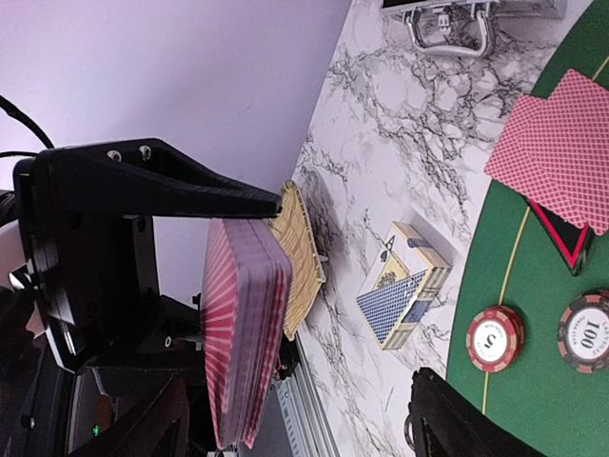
Query: Find how much deeper the surface at column 30, row 70 is than the deck at column 243, row 333 in this image.
Options: 31 cm | 22 cm
Result: 31 cm
Query: Depth estimate for the surface at column 409, row 52, please.
Options: 30 cm | 62 cm
Result: 30 cm
Query: Has the surface at column 83, row 46 got more than 60 cm of space between it and the camera?
Options: No | Yes
Result: No
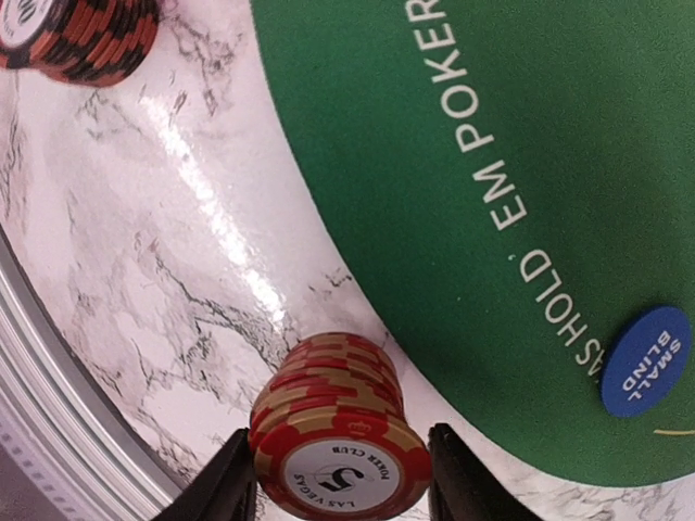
Query: Depth estimate for the blue button at column 646, row 359, please.
Options: 27 cm | 44 cm | 17 cm | 10 cm
Result: 10 cm
Query: Has the surface at column 68, row 359 got more than 30 cm of space between it and the camera?
Options: Yes | No
Result: No
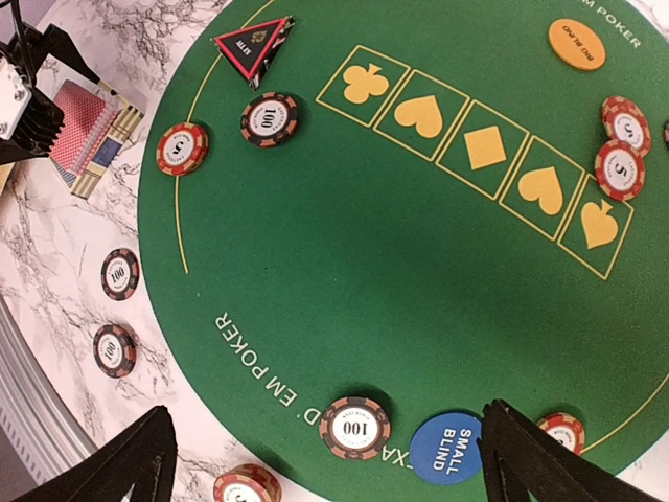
Query: Depth estimate for the surface at column 260, row 238, please.
Options: 45 cm | 22 cm
Result: 22 cm
Query: Has the surface at column 124, row 70 got more than 60 cm of space between it and the camera?
Options: Yes | No
Result: No
